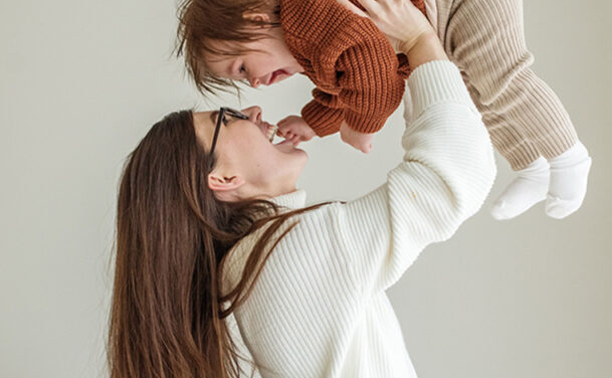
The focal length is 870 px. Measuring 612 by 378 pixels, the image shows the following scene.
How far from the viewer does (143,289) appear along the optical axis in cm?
131

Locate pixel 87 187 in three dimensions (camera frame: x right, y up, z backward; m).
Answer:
(-0.69, 0.00, -2.74)

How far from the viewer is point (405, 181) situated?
3.89ft

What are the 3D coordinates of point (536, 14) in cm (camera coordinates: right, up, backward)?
(69, 53, -263)

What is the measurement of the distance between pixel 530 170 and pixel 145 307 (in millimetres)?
743

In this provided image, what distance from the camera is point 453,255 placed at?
2.67m

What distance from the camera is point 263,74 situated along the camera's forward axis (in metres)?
1.48

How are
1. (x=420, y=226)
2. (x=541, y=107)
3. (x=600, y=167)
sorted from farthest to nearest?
(x=600, y=167), (x=541, y=107), (x=420, y=226)

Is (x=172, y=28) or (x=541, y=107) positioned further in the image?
(x=172, y=28)

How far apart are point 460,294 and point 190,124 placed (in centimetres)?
151

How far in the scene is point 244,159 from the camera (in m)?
1.41

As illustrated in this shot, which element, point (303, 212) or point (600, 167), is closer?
point (303, 212)

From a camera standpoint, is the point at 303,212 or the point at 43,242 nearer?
the point at 303,212

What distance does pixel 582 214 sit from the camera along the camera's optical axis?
2.64 m

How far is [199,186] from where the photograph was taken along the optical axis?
4.46 feet

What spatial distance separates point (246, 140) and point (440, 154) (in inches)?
14.6

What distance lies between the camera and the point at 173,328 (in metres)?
1.32

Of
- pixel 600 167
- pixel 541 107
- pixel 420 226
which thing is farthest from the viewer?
pixel 600 167

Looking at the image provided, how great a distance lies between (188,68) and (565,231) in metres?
1.43

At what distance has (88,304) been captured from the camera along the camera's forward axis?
276 cm

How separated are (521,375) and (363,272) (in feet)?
5.38

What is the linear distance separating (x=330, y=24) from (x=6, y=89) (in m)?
1.77

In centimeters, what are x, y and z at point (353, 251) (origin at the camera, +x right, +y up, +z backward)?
(7, -9, -122)
